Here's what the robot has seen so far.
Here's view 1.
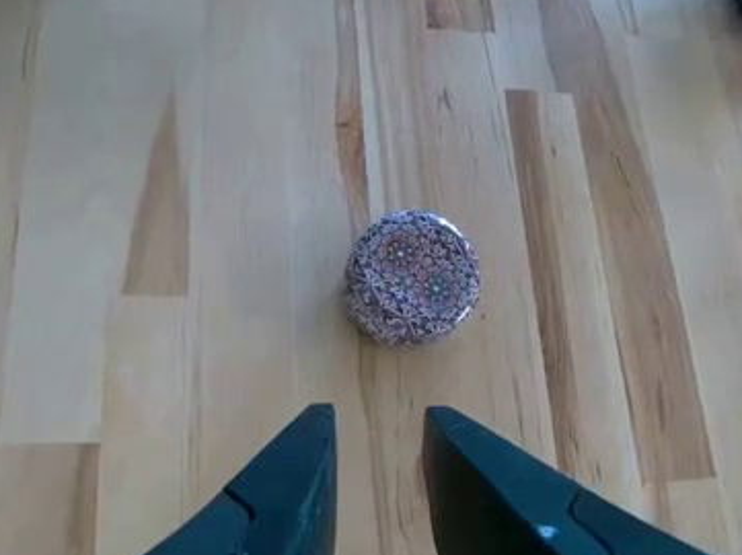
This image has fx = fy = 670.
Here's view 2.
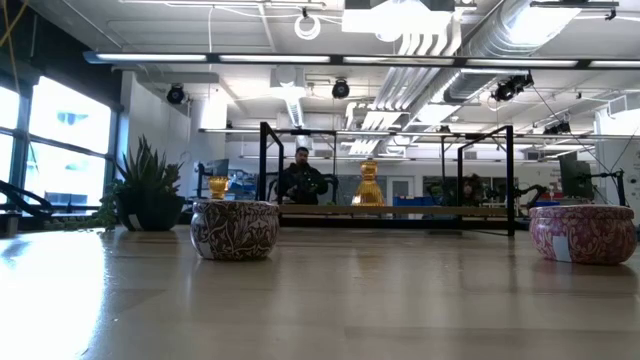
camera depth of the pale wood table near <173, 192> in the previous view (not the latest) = 34 cm
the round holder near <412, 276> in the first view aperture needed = 6 cm
